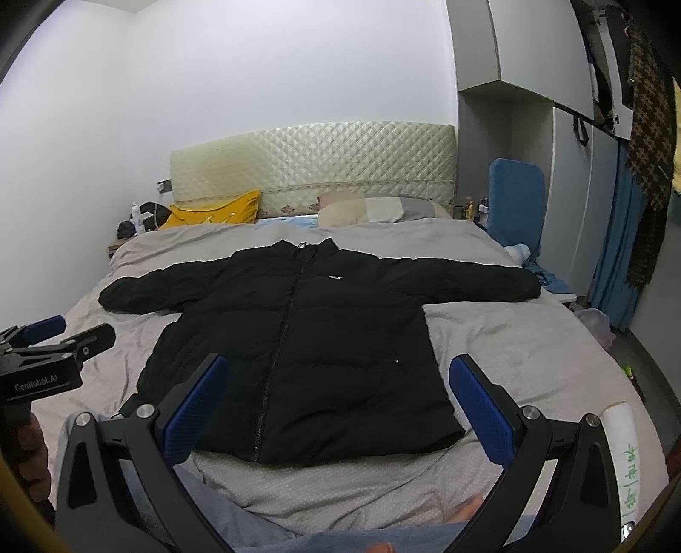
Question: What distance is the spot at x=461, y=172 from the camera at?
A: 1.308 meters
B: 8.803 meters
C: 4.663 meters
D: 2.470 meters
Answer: A

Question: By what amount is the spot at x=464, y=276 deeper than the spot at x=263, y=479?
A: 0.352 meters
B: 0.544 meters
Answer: A

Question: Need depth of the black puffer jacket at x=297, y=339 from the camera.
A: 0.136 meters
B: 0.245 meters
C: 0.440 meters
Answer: C

